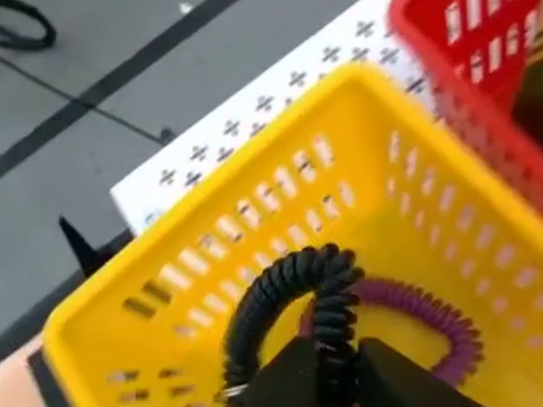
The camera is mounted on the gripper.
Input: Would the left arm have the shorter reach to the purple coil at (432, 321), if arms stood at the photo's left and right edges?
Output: No
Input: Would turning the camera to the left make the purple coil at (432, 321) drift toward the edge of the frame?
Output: Yes
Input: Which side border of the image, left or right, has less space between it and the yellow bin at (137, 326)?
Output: Left
